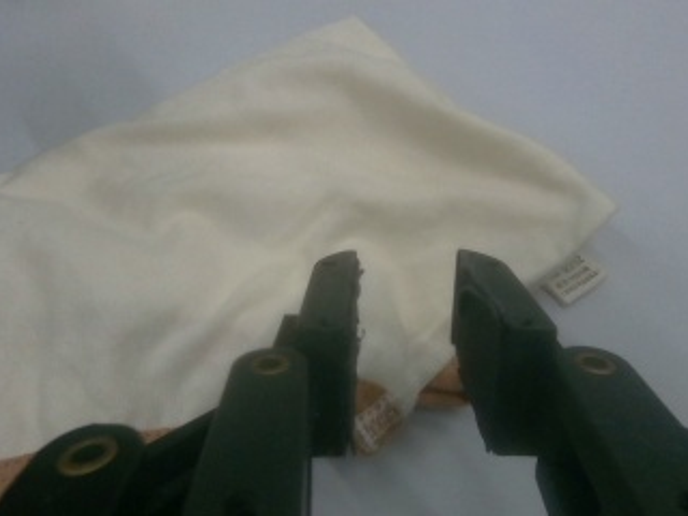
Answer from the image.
Q1. Which is farther away in this picture, the small white label at 575,278 or the spot at pixel 547,357?
A1. the small white label at 575,278

Q2. Please report the distance between the lens and the spot at pixel 684,110. Give it in cm.
A2. approx. 18.4 cm

Q3. what depth is the spot at pixel 203,289 at
Give it in cm.
A3. approx. 13.4 cm

Q4. Is the spot at pixel 287,396 set back farther from the camera than the spot at pixel 639,205? Reply YES or NO.
A4. NO

Q5. In this image, is the spot at pixel 682,87 over 8.9 cm away from the camera? Reply YES or NO.
A5. YES

Q6. Distance of the spot at pixel 287,396 relative to the small white label at 575,278? Give it in cm.
A6. approx. 11.9 cm

Q7. camera to the spot at pixel 536,89 distance pls
Give it in cm.
A7. approx. 19.3 cm

